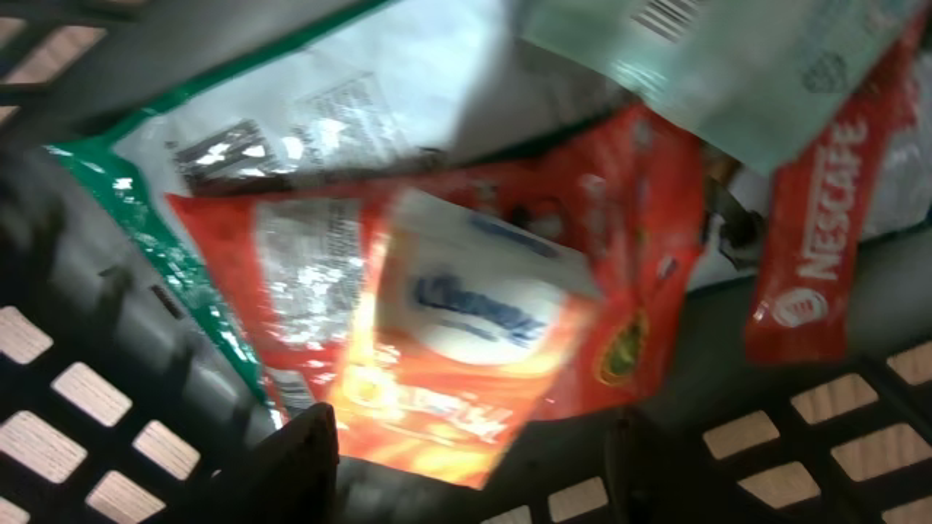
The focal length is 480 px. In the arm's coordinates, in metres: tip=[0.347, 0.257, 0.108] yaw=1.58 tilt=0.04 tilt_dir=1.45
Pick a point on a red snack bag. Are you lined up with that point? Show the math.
Red snack bag: pixel (823, 188)
Spot straight below the gripper: (463, 377)
Offset right in the picture ≈ 0.106 m
Offset up in the picture ≈ 0.032 m
Picture right, in the arm's axes = (cos(yaw), sin(yaw)) = (cos(1.58), sin(1.58)) = (-0.009, 1.000)
Picture up, in the arm's axes = (-sin(yaw), cos(yaw)) = (-1.000, -0.009)
Move = offset right * picture right + offset up * picture up = 0.106 * (-0.009, 1.000) + 0.032 * (-1.000, -0.009) = (-0.033, 0.106) m
Target = tip + move = (0.347, 0.257) + (-0.033, 0.106) = (0.314, 0.363) m
Length of the move = sqrt((-0.033)^2 + 0.106^2) = 0.111 m
Lined up (within 0.02 m)? 0.111 >= 0.02, so no
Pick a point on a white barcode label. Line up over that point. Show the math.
White barcode label: pixel (293, 390)
Spot straight below the gripper: (463, 377)
Offset right in the picture ≈ -0.055 m
Offset up in the picture ≈ -0.033 m
Picture right, in the arm's axes = (cos(yaw), sin(yaw)) = (cos(1.58), sin(1.58)) = (-0.009, 1.000)
Picture up, in the arm's axes = (-sin(yaw), cos(yaw)) = (-1.000, -0.009)
Move = offset right * picture right + offset up * picture up = -0.055 * (-0.009, 1.000) + (-0.033) * (-1.000, -0.009) = (0.033, -0.055) m
Target = tip + move = (0.347, 0.257) + (0.033, -0.055) = (0.380, 0.202) m
Length of the move = sqrt(0.033^2 + (-0.055)^2) = 0.064 m
Lined up before moving (within 0.02 m)? 0.064 >= 0.02, so no
